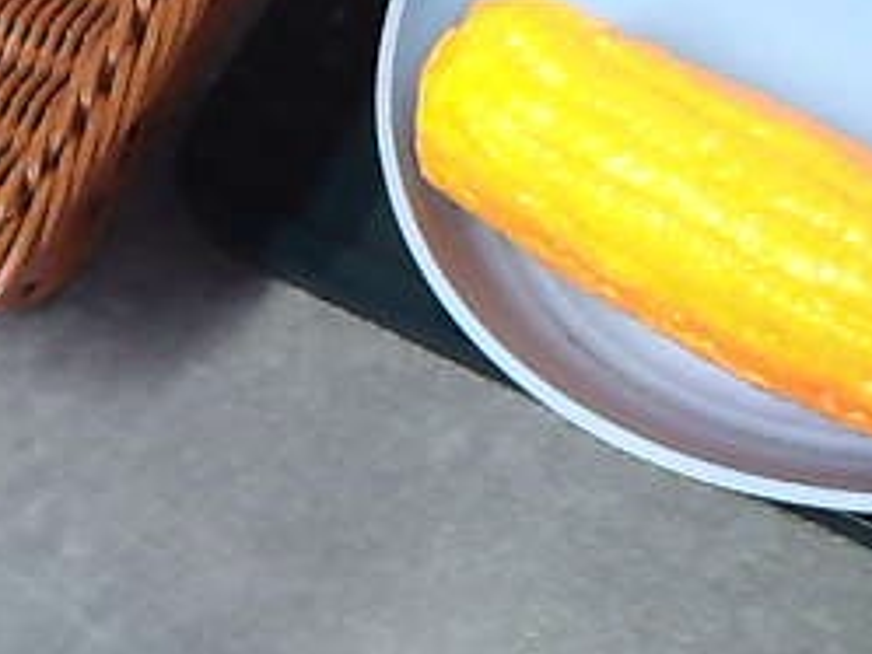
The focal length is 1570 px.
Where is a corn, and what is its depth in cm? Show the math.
Pixel: (779, 246)
Edges: (726, 364), (842, 137)
Apparent span = sqrt((842 - 726)^2 + (364 - 137)^2) = 255 px
True span ≈ 4.1 cm
Distance = focal length * true span / apparent span = 1570 * 4.1 / 255 = 25.2 cm
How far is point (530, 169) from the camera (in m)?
0.28
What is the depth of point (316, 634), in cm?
30.5
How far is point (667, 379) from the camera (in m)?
0.29
